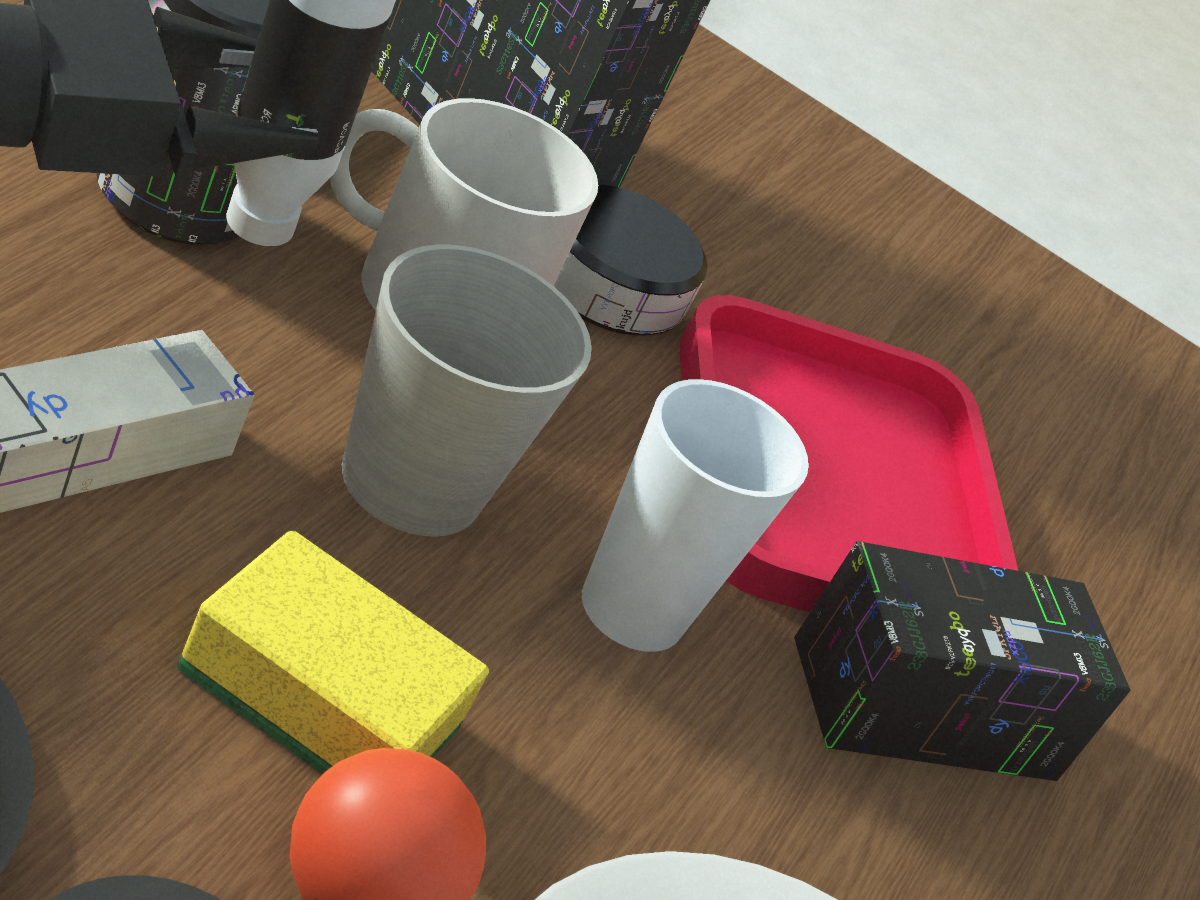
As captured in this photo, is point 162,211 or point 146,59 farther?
point 162,211

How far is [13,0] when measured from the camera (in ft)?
3.53

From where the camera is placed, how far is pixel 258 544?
2.812ft

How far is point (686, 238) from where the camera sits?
3.568ft

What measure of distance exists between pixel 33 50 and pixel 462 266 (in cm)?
19.7

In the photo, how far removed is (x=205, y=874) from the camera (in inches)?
28.73

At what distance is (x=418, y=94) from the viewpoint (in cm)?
113.1

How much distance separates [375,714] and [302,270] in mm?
305

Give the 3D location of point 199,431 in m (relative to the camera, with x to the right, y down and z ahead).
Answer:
(-0.162, -0.007, 0.861)

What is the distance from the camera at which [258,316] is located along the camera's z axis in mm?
964

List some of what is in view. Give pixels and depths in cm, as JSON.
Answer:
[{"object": "cup", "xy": [440, 414], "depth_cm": 84.4}]

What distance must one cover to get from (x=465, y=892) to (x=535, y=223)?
0.35m

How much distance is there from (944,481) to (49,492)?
46.1 centimetres

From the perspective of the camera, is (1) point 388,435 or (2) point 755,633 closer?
(1) point 388,435

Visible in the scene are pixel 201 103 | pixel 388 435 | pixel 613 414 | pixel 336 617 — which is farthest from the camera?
pixel 613 414

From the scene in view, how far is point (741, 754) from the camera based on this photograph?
0.88 m

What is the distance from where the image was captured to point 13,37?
0.80m

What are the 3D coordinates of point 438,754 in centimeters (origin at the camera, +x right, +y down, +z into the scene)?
(-6.2, 11.6, 81.1)
